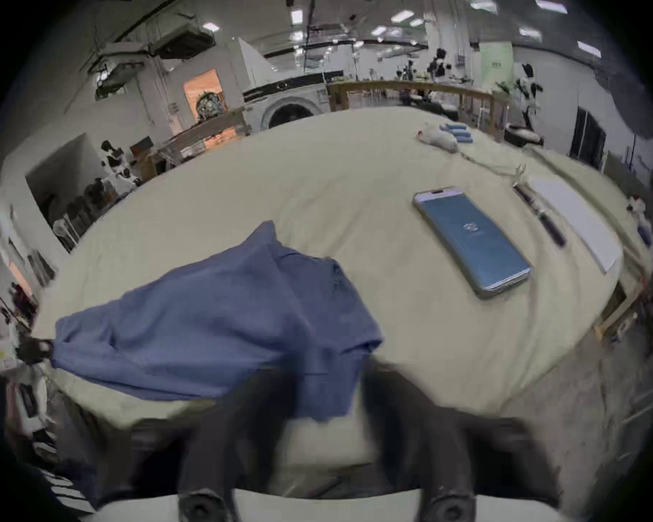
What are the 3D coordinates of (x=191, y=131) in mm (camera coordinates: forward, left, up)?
(1173, 1053, 1025)

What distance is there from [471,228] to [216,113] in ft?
6.21

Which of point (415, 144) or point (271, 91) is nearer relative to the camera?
point (415, 144)

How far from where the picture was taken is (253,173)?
0.40 metres

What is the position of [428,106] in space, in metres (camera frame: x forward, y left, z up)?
(2.850, -1.925, 2.964)

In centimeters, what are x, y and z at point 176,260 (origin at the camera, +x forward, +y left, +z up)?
(24.3, 21.4, 0.2)

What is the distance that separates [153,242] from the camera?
30.2 cm

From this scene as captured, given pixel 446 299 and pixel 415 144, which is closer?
pixel 446 299

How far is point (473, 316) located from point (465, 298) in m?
0.02

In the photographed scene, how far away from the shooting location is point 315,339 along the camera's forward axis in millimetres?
104

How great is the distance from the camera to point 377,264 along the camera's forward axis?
18.0 centimetres

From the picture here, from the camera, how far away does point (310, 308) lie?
11.7 centimetres

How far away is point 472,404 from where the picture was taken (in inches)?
3.52

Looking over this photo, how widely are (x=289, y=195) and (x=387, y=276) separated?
0.647ft

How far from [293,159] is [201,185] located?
0.25 meters

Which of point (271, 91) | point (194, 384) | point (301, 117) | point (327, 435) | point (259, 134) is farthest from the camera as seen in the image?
point (301, 117)

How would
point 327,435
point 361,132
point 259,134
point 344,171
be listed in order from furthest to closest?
point 259,134
point 361,132
point 344,171
point 327,435

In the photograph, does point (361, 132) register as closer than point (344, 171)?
No

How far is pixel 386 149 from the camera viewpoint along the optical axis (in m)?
0.37

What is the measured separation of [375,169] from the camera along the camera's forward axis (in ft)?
1.00

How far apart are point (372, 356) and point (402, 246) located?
0.11m

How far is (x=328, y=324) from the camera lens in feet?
0.37

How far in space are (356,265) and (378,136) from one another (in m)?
0.42
